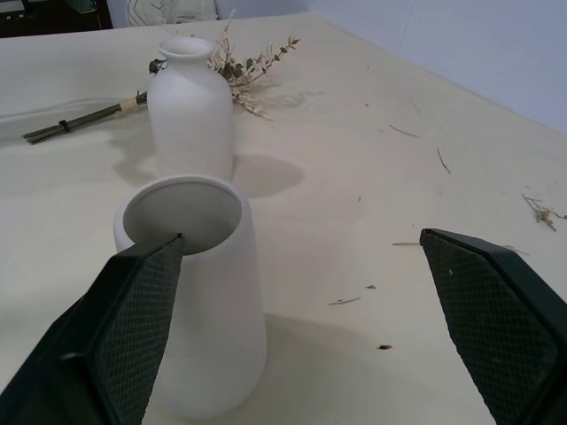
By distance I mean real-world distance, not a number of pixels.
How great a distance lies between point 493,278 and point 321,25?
898 mm

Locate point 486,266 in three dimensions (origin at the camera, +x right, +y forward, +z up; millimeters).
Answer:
(43, 72, -11)

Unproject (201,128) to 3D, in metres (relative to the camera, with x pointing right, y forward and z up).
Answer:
(-0.066, 0.299, 0.071)

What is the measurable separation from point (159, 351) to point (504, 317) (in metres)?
0.07

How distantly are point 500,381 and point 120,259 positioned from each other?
8.2cm

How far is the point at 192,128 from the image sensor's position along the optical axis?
29.8 cm

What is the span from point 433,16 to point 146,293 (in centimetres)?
77.0

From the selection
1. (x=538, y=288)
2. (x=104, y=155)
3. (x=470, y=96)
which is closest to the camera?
(x=538, y=288)

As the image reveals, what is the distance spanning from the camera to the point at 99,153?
1.281 ft

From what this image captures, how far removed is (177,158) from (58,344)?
27.6 cm

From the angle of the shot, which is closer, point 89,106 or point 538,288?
point 538,288

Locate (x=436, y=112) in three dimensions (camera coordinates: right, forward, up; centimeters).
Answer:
(24.3, 53.2, 15.1)

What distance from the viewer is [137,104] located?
44.9cm

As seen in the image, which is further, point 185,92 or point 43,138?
point 43,138

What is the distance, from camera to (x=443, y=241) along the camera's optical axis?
0.298 feet

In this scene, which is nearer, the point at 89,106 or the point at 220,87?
the point at 220,87

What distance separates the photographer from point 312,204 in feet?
1.16

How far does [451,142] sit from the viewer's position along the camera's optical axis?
18.42 inches

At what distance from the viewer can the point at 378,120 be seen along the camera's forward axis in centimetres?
49.7

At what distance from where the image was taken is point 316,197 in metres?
0.36

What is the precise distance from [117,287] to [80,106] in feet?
1.59

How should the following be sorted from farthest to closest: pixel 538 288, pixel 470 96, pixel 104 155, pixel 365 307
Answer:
pixel 470 96 → pixel 104 155 → pixel 365 307 → pixel 538 288

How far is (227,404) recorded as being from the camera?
181 millimetres
